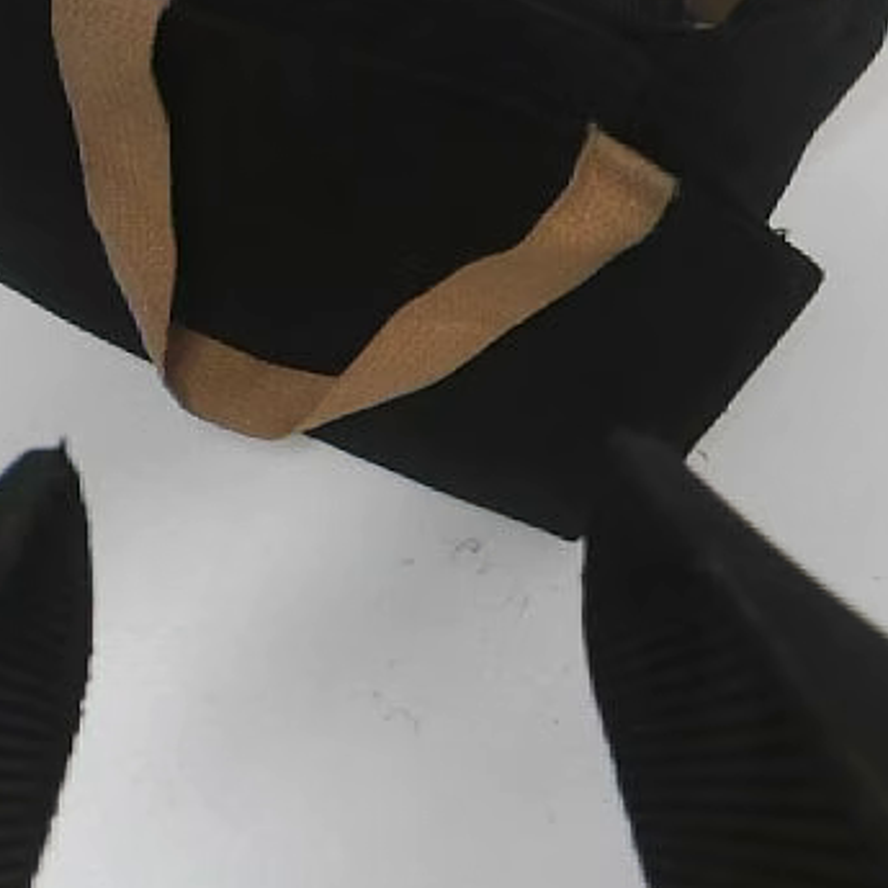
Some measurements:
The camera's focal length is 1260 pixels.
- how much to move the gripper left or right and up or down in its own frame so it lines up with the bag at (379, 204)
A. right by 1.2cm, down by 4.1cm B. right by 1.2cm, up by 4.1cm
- A.
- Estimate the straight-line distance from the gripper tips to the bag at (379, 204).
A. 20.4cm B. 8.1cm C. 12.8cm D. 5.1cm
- A.
